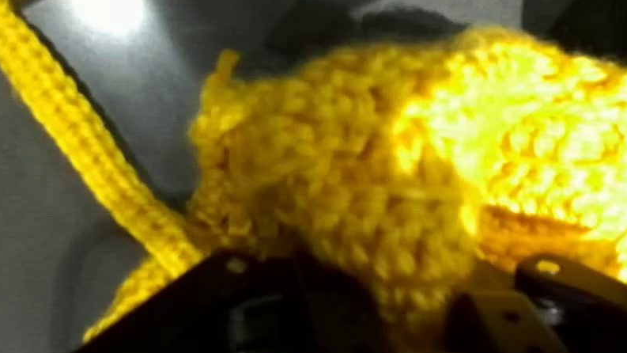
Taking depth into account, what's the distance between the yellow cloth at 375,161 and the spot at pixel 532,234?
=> about 4.5 centimetres
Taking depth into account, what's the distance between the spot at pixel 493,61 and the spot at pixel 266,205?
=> about 6.0 centimetres
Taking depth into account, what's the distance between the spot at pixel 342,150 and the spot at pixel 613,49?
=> about 11.4 centimetres
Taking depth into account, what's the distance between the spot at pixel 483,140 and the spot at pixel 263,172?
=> about 4.9 centimetres
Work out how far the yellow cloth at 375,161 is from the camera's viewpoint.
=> about 11.9 centimetres
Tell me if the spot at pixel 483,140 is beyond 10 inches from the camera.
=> no
